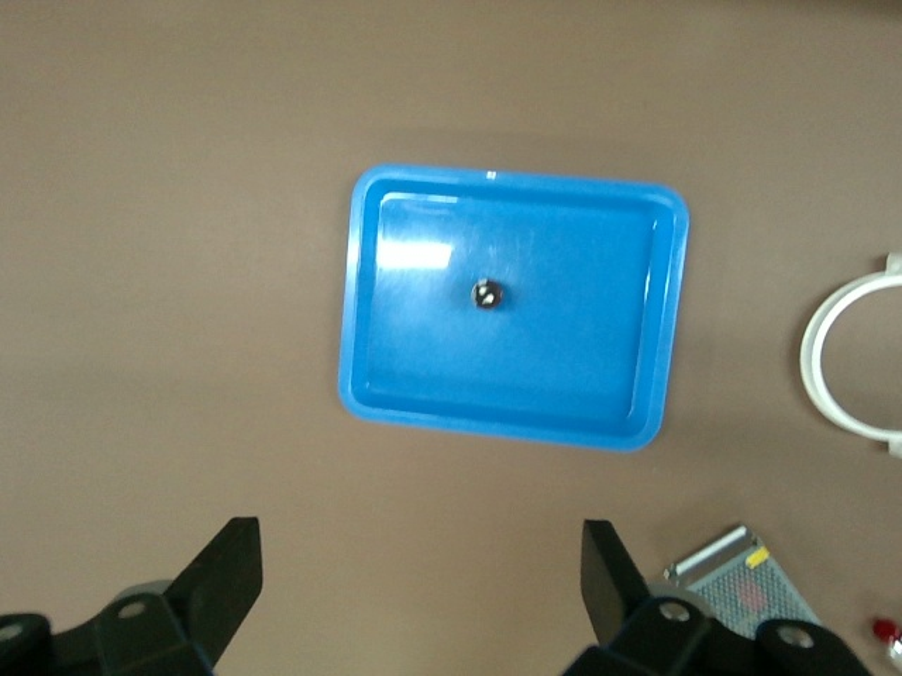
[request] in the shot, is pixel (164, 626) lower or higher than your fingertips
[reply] lower
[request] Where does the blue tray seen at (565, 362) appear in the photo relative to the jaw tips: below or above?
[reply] above
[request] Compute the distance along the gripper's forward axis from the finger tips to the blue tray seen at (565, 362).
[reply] 419 millimeters
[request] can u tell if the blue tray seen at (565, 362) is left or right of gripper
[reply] right
